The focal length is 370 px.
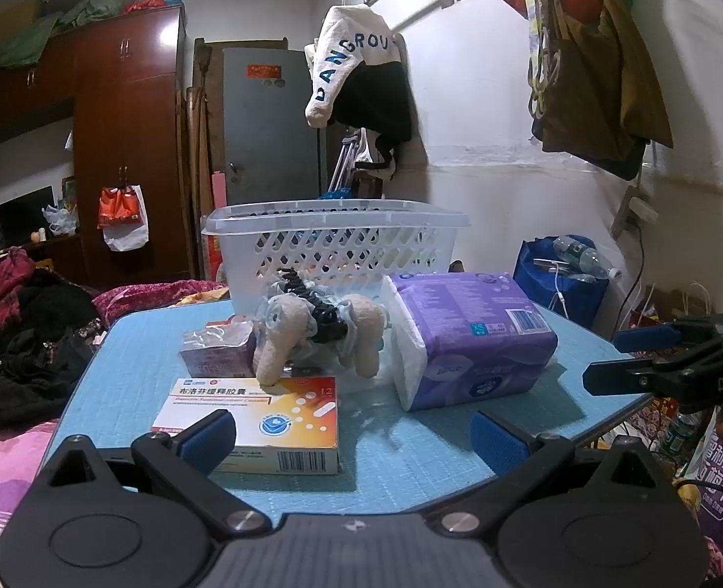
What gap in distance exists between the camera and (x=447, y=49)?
3.835ft

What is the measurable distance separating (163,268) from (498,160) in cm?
222.2

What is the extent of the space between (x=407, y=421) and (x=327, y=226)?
192 millimetres

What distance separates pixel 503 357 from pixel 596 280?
0.64 m

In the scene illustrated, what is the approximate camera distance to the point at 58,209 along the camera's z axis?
6.650 feet

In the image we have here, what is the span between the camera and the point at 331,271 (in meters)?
0.37

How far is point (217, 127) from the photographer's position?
8.185 ft

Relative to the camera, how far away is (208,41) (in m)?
2.36

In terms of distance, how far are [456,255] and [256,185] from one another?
1.93 m

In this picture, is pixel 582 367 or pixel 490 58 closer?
pixel 582 367

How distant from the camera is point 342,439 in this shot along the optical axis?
23.3 centimetres

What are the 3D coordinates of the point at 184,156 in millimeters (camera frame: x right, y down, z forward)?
(-1286, -1047, 2332)

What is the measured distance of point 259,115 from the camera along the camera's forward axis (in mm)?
2540

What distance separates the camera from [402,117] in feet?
4.79

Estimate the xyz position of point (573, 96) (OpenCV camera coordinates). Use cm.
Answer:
(40.0, -38.6, 53.0)

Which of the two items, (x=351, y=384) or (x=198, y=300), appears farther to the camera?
(x=198, y=300)

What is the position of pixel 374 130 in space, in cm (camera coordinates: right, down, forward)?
(5.9, -70.1, 144.9)

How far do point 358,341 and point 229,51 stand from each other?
3008 mm

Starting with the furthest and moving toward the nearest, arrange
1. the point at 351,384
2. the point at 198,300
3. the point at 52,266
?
the point at 52,266, the point at 198,300, the point at 351,384

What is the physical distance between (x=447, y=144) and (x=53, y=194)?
9.781 feet

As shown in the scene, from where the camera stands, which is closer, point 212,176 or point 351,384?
point 351,384

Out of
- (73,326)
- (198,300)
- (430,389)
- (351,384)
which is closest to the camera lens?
(430,389)

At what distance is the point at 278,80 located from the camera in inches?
98.42
